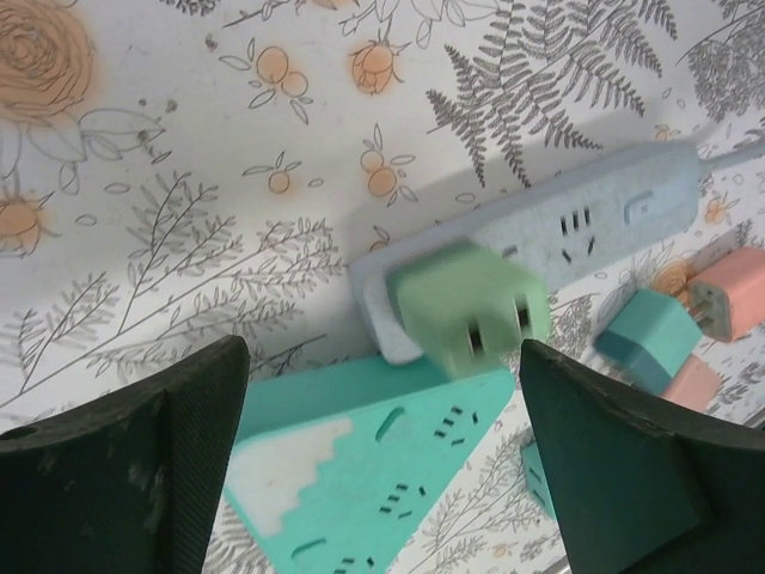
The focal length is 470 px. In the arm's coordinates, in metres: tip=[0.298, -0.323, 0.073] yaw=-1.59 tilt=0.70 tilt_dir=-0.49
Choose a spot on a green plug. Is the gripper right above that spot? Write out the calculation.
Green plug: pixel (466, 309)
Spot straight below the gripper: (333, 297)
Offset right in the image: about 0.024 m
Offset up in the image: about 0.013 m (measured parallel to the ground, though from here the point appears below the landing spot)
Image right, in the arm's axes = (cos(yaw), sin(yaw)) = (cos(-1.59), sin(-1.59)) = (-0.019, -1.000)
Image up, in the arm's axes = (-sin(yaw), cos(yaw)) = (1.000, -0.019)
Move = offset right * image right + offset up * image up = 0.024 * (-0.019, -1.000) + 0.013 * (1.000, -0.019) = (0.013, -0.024) m
New position = tip + move = (0.298, -0.323) + (0.013, -0.024) = (0.311, -0.347) m
Length of the move = sqrt(0.013^2 + (-0.024)^2) = 0.027 m
Lined up (within 0.02 m)? 0.027 >= 0.02, so no
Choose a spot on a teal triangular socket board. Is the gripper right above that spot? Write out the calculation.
Teal triangular socket board: pixel (371, 466)
Spot straight below the gripper: (333, 297)
Offset right in the image: about 0.004 m
Offset up in the image: about -0.062 m
Image right, in the arm's axes = (cos(yaw), sin(yaw)) = (cos(-1.59), sin(-1.59)) = (-0.019, -1.000)
Image up, in the arm's axes = (-sin(yaw), cos(yaw)) = (1.000, -0.019)
Move = offset right * image right + offset up * image up = 0.004 * (-0.019, -1.000) + (-0.062) * (1.000, -0.019) = (-0.062, -0.003) m
New position = tip + move = (0.298, -0.323) + (-0.062, -0.003) = (0.236, -0.326) m
Length of the move = sqrt((-0.062)^2 + (-0.003)^2) = 0.062 m
Lined up (within 0.02 m)? 0.062 >= 0.02, so no
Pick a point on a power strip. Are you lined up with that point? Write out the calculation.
Power strip: pixel (574, 227)
Spot straight below the gripper: (333, 297)
Offset right in the image: about 0.102 m
Offset up in the image: about 0.029 m
Image right, in the arm's axes = (cos(yaw), sin(yaw)) = (cos(-1.59), sin(-1.59)) = (-0.019, -1.000)
Image up, in the arm's axes = (-sin(yaw), cos(yaw)) = (1.000, -0.019)
Move = offset right * image right + offset up * image up = 0.102 * (-0.019, -1.000) + 0.029 * (1.000, -0.019) = (0.027, -0.103) m
New position = tip + move = (0.298, -0.323) + (0.027, -0.103) = (0.325, -0.426) m
Length of the move = sqrt(0.027^2 + (-0.103)^2) = 0.106 m
Lined up (within 0.02 m)? 0.106 >= 0.02, so no
